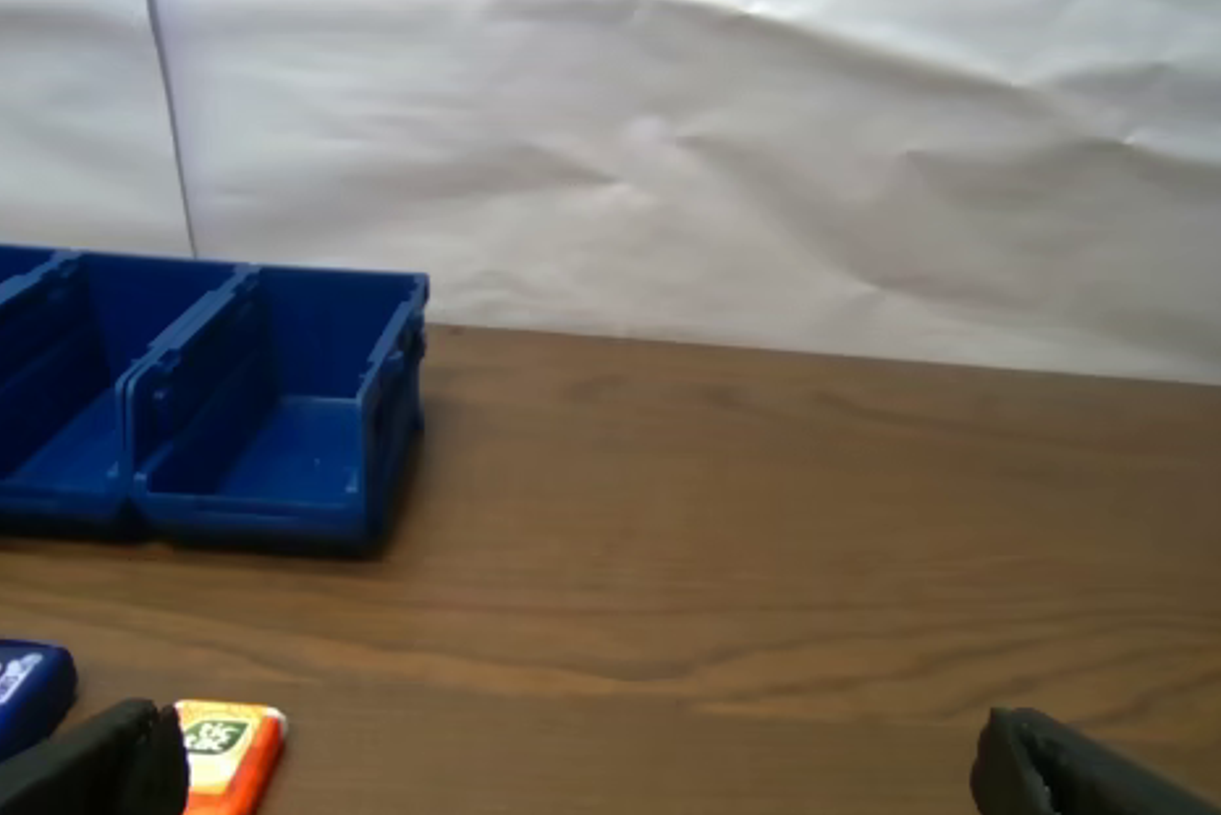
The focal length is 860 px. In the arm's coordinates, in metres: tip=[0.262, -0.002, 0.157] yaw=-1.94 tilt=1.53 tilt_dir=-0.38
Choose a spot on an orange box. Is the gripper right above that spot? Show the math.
Orange box: at (213, 795)
Spot straight below the gripper: below the image
Offset right in the image ≈ -0.105 m
Offset up in the image ≈ 0.097 m
Image right, in the arm's axes = (cos(yaw), sin(yaw)) = (cos(-1.94), sin(-1.94)) = (-0.361, -0.933)
Image up, in the arm's axes = (-sin(yaw), cos(yaw)) = (0.933, -0.361)
Move = offset right × image right + offset up × image up = -0.105 × (-0.361, -0.933) + 0.097 × (0.933, -0.361) = (0.128, 0.063) m
Target = tip + move = (0.262, -0.002) + (0.128, 0.063) = (0.390, 0.061) m
Distance to move = √(0.128² + 0.063²) = 0.143 m
Lined up (within 0.02 m)? 0.143 ≥ 0.02, so no
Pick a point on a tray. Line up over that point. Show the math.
Tray: at (281, 480)
Spot straight below the gripper: below the image
Offset right in the image ≈ -0.147 m
Offset up in the image ≈ 0.288 m
Image right, in the arm's axes = (cos(yaw), sin(yaw)) = (cos(-1.94), sin(-1.94)) = (-0.361, -0.933)
Image up, in the arm's axes = (-sin(yaw), cos(yaw)) = (0.933, -0.361)
Move = offset right × image right + offset up × image up = -0.147 × (-0.361, -0.933) + 0.288 × (0.933, -0.361) = (0.322, 0.033) m
Target = tip + move = (0.262, -0.002) + (0.322, 0.033) = (0.584, 0.031) m
Distance to move = √(0.322² + 0.033²) = 0.324 m
Already lined up (within 0.02 m)? 0.324 ≥ 0.02, so no
